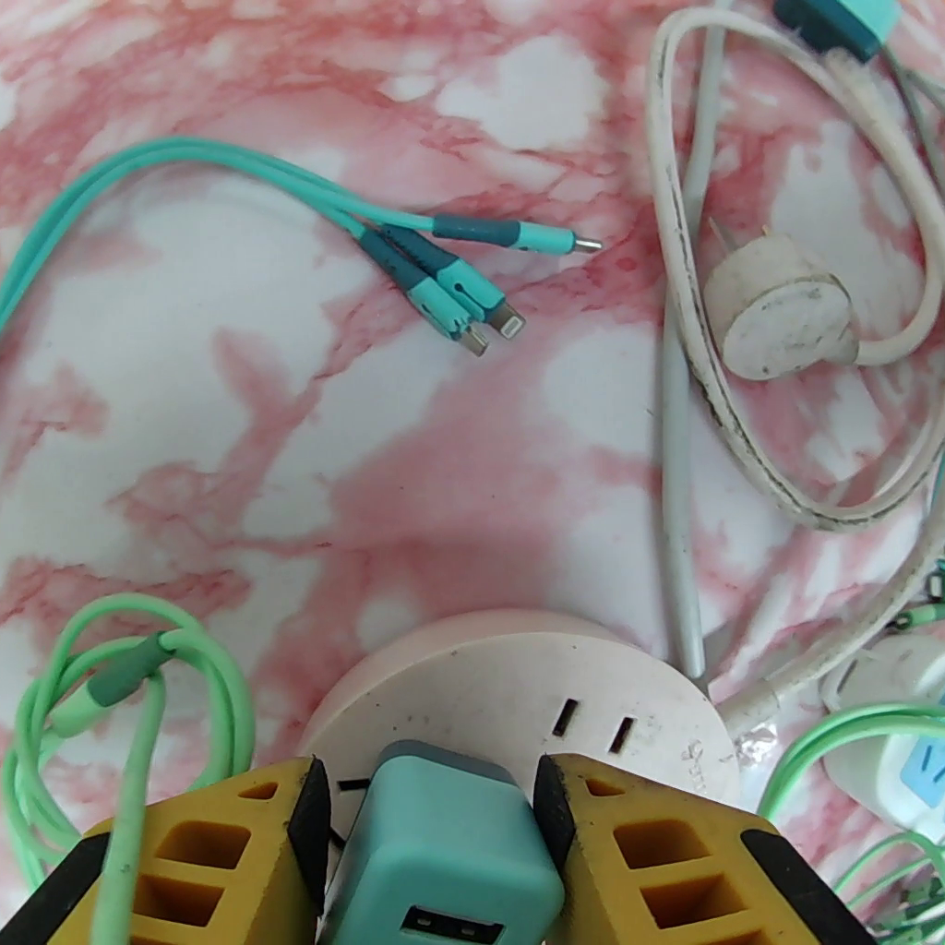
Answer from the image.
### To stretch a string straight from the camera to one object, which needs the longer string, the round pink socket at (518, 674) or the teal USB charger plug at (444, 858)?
The round pink socket

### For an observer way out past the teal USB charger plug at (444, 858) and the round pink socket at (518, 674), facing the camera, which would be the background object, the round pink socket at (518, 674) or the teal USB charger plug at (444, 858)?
The teal USB charger plug

